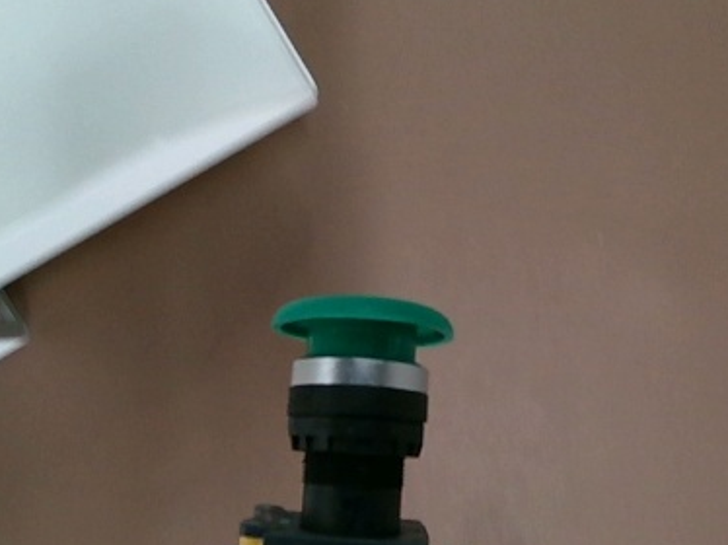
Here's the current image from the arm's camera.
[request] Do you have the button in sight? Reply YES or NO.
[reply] YES
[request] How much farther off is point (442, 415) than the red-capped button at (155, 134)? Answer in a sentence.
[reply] I can't spot any red-capped button.
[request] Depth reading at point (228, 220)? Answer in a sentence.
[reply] Along the camera's viewing axis, point (228, 220) is 43.9 centimeters out.
